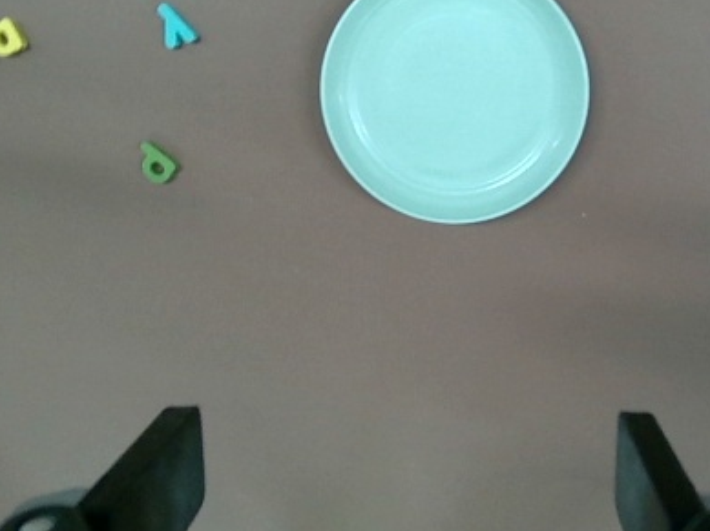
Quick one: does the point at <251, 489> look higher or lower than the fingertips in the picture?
Lower
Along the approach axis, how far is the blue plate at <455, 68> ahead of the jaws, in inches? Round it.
About 15 inches
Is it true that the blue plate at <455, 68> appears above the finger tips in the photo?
Yes
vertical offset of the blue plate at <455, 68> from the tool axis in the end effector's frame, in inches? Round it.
Up by 4 inches
